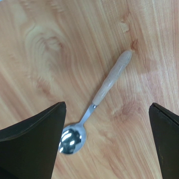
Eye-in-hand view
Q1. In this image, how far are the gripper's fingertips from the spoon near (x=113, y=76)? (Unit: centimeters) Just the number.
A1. 4.6

